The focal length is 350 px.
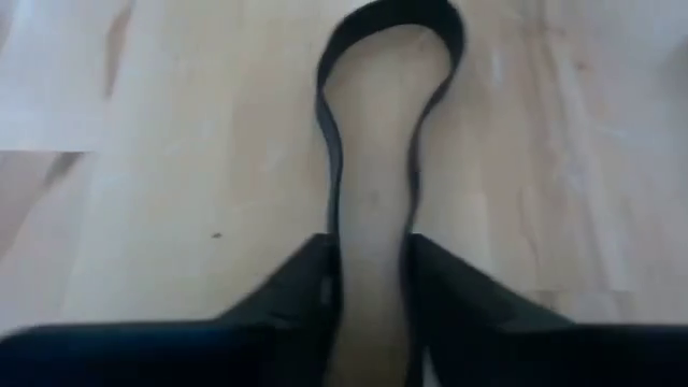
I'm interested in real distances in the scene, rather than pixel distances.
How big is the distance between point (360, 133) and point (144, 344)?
0.085m

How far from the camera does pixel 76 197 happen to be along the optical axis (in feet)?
0.322

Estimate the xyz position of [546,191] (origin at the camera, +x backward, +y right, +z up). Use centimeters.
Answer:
(-11.0, 6.5, 0.0)

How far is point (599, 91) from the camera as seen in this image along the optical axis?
0.405 ft

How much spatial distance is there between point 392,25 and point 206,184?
0.083 metres

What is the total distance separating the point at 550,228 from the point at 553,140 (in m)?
0.031

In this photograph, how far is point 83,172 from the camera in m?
0.101

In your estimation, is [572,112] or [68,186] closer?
[68,186]

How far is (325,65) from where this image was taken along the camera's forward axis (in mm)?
114

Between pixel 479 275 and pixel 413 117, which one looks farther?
pixel 413 117

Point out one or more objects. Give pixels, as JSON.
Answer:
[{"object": "black band", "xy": [375, 118]}]

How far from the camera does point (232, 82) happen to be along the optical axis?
0.113 metres

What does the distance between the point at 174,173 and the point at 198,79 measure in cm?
3.3

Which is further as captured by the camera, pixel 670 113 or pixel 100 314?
pixel 670 113

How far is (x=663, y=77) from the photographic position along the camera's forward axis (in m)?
0.127

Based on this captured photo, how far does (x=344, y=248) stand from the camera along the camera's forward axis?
99 mm

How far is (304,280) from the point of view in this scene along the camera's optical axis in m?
0.072

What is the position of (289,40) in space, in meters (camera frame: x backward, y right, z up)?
(-0.119, -0.018, 0.052)
